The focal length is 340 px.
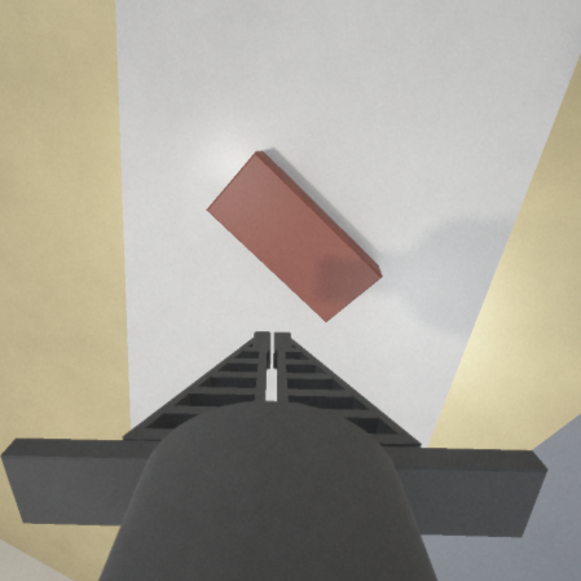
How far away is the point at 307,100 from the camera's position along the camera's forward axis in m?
0.22

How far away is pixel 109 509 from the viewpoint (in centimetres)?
8.4

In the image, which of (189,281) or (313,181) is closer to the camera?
(313,181)

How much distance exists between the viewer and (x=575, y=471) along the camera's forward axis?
3.710 ft

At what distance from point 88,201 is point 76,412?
0.770ft

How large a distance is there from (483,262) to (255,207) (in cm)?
16.4

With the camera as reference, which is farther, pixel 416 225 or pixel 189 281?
pixel 189 281

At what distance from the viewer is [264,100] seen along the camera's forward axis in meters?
0.22

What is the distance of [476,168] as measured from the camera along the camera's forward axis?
0.732 feet

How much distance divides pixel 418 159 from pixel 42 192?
0.29 meters

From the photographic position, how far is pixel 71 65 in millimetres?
222

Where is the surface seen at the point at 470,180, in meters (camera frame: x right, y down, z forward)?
(0.117, -0.073, 0.226)

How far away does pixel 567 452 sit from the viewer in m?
1.11

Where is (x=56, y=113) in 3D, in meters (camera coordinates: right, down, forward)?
(-0.178, -0.135, 0.236)

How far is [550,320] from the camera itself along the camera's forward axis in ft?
0.85

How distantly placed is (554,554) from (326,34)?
5.667 feet
